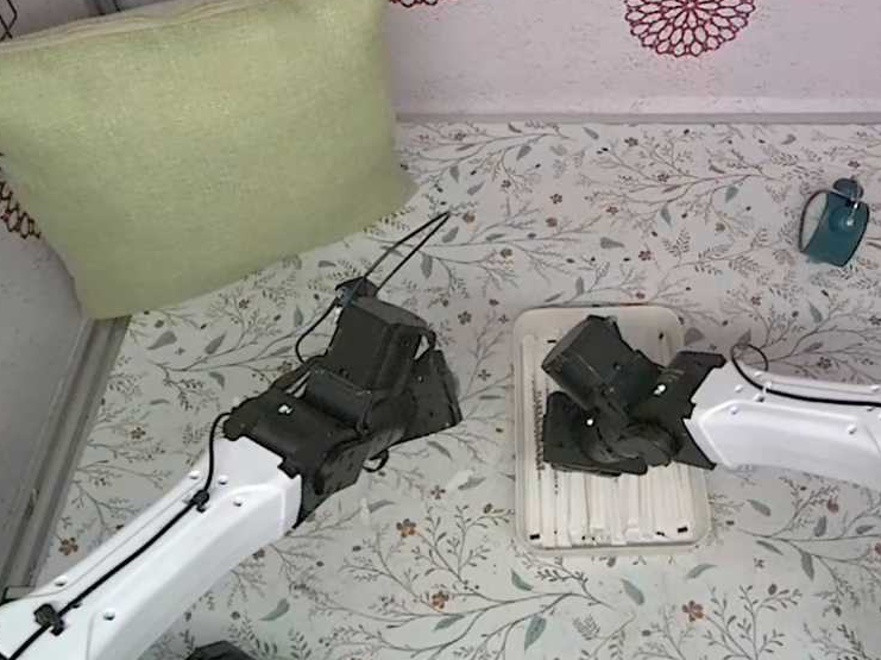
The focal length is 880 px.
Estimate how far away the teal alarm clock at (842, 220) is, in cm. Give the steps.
Real size: about 10.3 cm
Opposite edges: (829, 261), (855, 178)
Apparent size = sqrt((855 - 829)^2 + (261 - 178)^2) = 87 px
Depth = focal length * real size / apparent size = 880 * 10.3 / 87 = 104.2 cm
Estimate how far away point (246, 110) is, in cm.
82.5
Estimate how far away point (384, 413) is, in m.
0.695
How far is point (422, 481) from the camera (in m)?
0.916
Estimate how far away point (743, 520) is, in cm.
88.5
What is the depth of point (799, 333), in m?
1.026
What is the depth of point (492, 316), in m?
1.037
